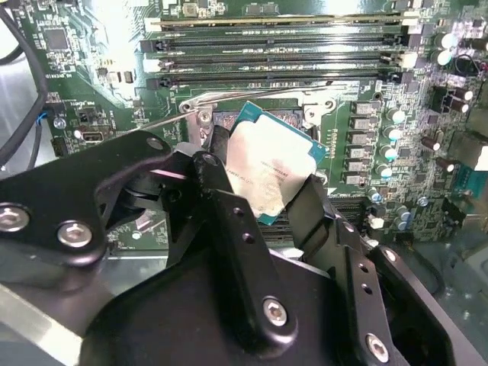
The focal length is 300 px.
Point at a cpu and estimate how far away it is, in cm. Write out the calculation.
Location: (271, 171)
Edge pixels: (228, 145), (300, 188)
Span in pixels = sqrt((300 - 228)^2 + (188 - 145)^2) = 84 px
Physical span: about 4.1 cm
Distance from the camera = focal length * physical span / span in pixels = 300 * 4.1 / 84 = 14.6 cm
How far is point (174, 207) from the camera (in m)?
0.108
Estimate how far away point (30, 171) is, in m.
0.070
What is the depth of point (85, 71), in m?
0.192
